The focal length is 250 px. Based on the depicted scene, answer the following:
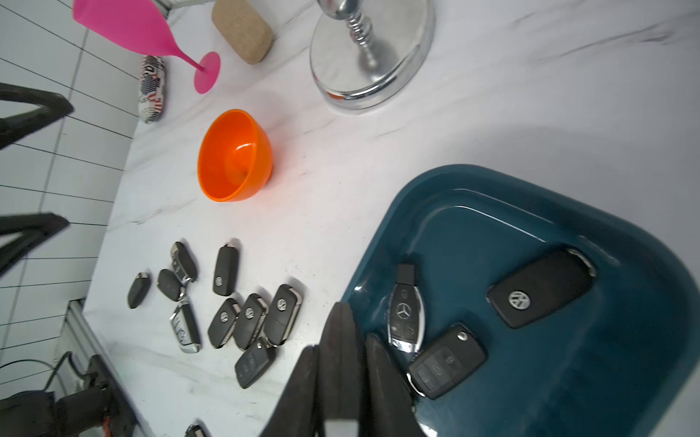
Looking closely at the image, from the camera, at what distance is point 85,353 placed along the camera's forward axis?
54.6 cm

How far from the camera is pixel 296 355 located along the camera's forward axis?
0.292 meters

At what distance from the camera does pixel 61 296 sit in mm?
599

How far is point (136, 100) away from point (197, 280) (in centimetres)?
53.1

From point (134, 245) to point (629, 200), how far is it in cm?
71.8

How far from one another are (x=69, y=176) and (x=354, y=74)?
70.0cm

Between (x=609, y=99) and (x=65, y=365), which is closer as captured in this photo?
(x=609, y=99)

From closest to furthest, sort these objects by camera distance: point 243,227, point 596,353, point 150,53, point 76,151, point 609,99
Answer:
1. point 596,353
2. point 609,99
3. point 243,227
4. point 150,53
5. point 76,151

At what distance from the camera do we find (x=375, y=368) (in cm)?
7.9

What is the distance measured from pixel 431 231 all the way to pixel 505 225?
6.0 cm

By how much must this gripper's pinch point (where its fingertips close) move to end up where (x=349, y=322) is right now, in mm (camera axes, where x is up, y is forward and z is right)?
(12, 3, 3)

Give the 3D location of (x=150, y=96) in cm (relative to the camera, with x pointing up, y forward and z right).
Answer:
(23.1, 49.7, -38.6)

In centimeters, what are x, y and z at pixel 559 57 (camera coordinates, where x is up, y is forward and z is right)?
(12.7, 20.7, 18.7)

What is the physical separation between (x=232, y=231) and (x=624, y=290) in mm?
412

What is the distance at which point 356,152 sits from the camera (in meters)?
0.288

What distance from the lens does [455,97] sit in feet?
0.798

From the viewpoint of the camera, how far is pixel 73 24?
1.684 ft

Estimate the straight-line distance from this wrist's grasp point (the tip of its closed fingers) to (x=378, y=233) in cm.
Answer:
10.8

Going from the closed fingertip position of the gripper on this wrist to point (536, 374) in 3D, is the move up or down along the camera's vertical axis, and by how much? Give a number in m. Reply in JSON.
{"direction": "down", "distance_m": 0.061}

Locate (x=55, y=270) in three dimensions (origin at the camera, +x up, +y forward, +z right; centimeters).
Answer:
(-11.6, 57.9, -67.4)

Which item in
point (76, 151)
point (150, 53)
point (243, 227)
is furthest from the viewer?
point (76, 151)

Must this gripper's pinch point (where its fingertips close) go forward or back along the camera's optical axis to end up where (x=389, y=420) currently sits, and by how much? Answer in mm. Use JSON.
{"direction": "back", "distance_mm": 36}

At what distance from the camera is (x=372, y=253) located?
191mm

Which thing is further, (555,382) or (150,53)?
(150,53)

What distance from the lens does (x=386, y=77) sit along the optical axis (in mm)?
261

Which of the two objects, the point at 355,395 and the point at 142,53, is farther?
the point at 142,53

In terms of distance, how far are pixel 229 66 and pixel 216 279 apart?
33.8 cm
